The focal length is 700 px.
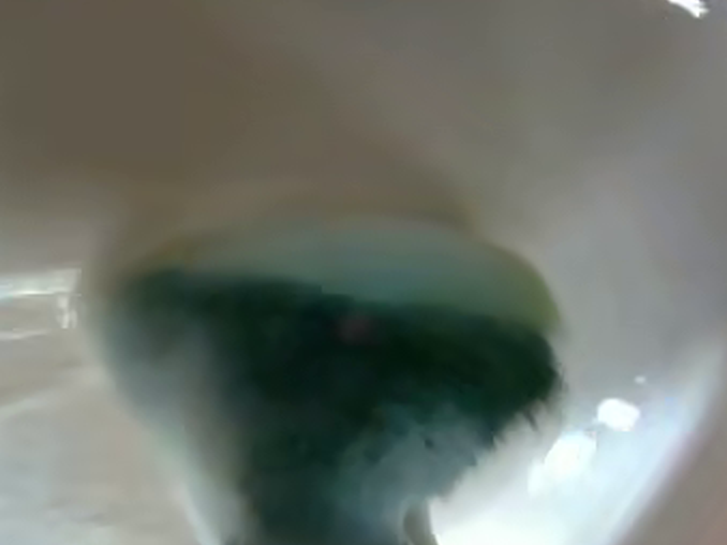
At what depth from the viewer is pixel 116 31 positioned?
0.212 ft

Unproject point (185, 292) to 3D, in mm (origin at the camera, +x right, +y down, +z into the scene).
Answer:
(-21, 2, 81)

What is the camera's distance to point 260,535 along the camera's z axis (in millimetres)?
77

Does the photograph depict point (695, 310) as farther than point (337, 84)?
Yes

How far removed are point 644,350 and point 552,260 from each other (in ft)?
0.098

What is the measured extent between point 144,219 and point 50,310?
0.049ft

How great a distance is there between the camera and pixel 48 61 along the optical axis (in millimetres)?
63

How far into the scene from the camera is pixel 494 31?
80 millimetres

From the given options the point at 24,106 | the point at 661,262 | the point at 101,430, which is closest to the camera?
the point at 24,106

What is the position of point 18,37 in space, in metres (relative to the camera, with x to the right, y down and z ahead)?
(-0.032, -0.022, 0.062)

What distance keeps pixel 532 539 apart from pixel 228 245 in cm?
8.6

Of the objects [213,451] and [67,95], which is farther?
[213,451]

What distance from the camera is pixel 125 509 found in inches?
3.70

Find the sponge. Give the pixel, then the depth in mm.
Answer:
(322,363), 88 mm

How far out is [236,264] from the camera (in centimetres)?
8.2

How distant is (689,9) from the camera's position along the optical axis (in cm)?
8.9

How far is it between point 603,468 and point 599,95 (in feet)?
0.233

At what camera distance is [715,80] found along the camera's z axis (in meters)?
0.097
